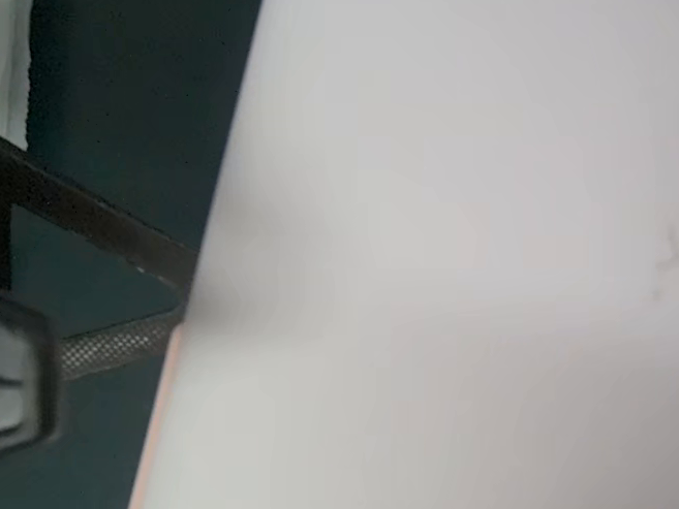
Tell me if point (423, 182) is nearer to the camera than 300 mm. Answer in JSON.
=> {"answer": true}
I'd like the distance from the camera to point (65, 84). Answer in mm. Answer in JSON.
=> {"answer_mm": 358}
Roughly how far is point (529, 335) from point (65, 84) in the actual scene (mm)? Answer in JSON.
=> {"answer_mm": 304}
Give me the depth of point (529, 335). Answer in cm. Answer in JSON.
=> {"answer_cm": 10.4}
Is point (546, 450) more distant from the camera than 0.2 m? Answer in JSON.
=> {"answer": false}
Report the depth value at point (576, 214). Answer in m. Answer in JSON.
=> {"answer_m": 0.106}
